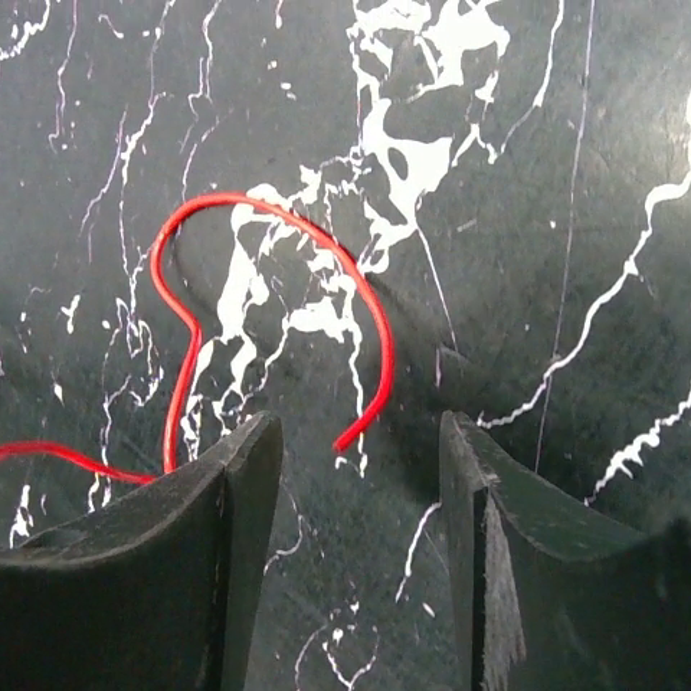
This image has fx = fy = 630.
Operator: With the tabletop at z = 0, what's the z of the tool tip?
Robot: about 28 mm
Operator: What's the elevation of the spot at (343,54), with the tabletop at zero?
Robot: about 0 mm
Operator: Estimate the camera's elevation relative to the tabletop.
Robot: about 152 mm
